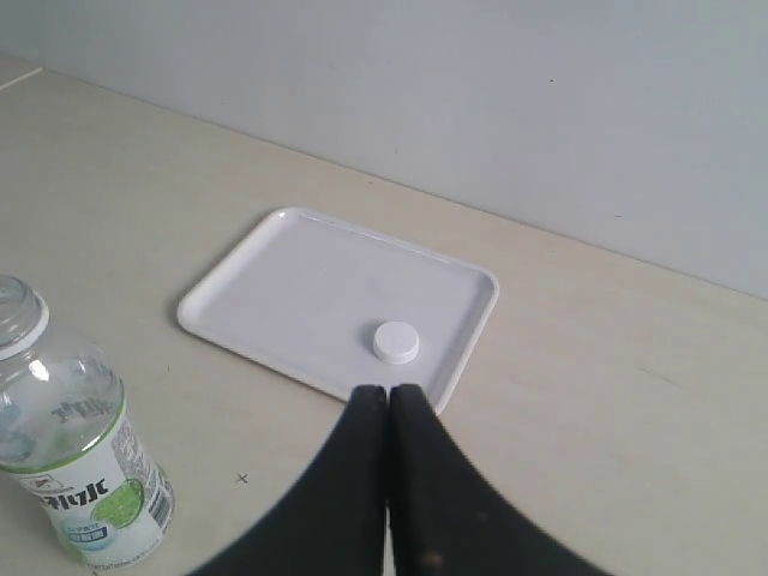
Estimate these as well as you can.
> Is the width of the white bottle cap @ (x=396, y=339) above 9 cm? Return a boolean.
False
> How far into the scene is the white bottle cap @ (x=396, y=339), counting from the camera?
52.5 cm
